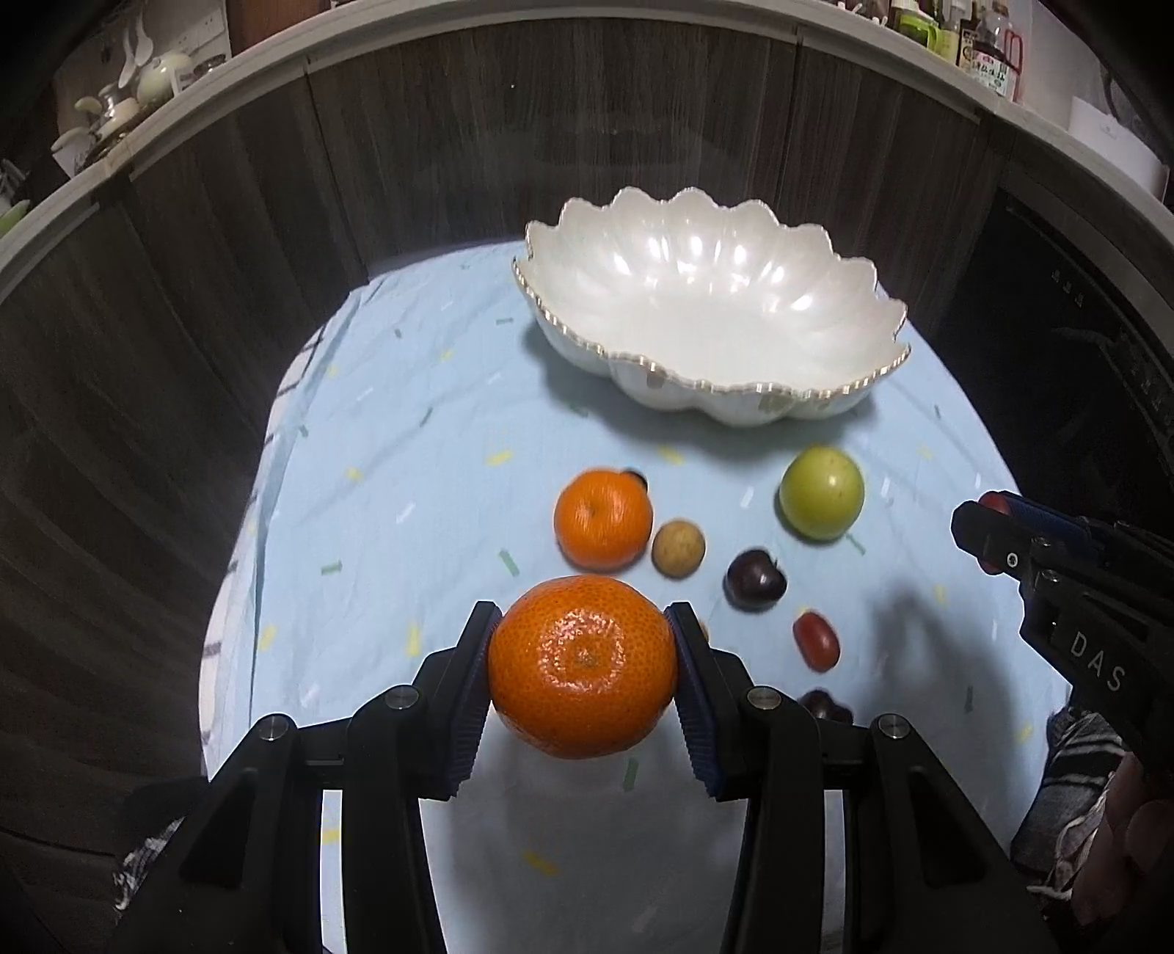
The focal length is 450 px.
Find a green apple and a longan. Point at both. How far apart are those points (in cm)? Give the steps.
Green apple: at (820, 492), depth ≈ 20.4 cm
Longan: at (679, 549), depth ≈ 20.8 cm
Gap in the image plane ≈ 7.8 cm
Depth gap = 20.8 − 20.4 = 0.4 cm
Distance = √(gap in the image plane² + depth gap²) = √(7.8² + 0.4²) = 7.8 cm
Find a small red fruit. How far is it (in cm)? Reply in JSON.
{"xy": [815, 641], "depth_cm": 18.5}
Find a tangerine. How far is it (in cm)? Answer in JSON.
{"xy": [582, 666], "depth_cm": 8.8}
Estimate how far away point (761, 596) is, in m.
0.20
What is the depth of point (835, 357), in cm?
28.9
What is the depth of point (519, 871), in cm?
14.1
